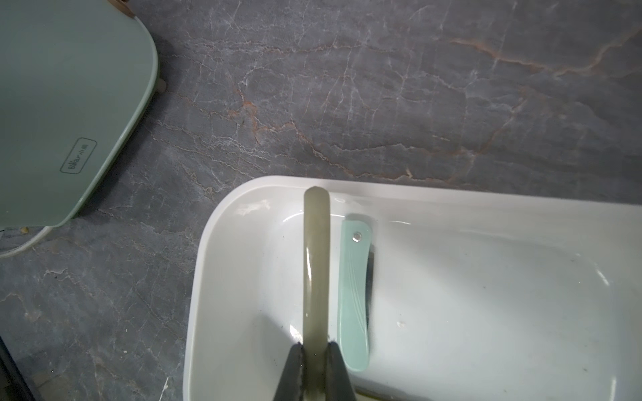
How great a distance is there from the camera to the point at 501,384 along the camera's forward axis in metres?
0.140

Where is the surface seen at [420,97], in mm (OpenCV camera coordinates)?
(78, -70, 163)

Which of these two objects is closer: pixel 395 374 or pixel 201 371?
pixel 201 371

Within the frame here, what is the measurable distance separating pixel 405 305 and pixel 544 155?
125mm

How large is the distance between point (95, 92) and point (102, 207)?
5.05 inches

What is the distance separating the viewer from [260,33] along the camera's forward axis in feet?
0.678

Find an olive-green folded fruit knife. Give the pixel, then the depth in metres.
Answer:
(316, 270), 0.087 metres

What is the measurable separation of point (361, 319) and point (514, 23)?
21.5cm

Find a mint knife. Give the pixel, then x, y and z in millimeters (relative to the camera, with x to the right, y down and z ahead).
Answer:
(354, 298), at (30, 68, 167)

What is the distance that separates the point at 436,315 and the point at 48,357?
43.2cm

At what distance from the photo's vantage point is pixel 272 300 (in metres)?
0.186

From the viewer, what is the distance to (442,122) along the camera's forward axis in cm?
15.8

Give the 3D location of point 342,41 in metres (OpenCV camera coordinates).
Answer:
(0.023, -0.120, 0.183)

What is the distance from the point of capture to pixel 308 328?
3.35 inches

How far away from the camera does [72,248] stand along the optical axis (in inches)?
10.54

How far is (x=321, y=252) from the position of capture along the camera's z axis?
8.8 cm

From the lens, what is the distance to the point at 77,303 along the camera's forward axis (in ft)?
0.852

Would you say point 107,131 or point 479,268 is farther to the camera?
point 107,131
